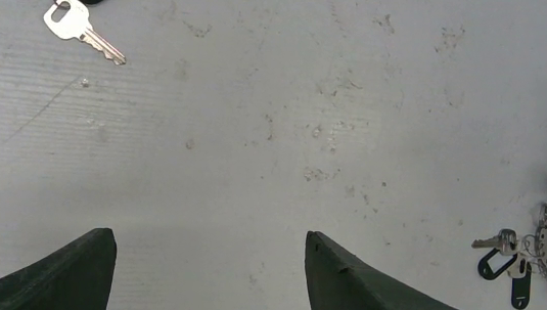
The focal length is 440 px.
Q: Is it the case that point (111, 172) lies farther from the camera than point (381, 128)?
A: no
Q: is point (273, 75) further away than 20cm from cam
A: yes
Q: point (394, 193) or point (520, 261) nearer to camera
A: point (394, 193)
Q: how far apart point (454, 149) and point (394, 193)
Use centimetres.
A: 7.4
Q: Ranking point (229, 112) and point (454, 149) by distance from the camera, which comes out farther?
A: point (454, 149)
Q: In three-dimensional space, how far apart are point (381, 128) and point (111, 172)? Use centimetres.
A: 21.4
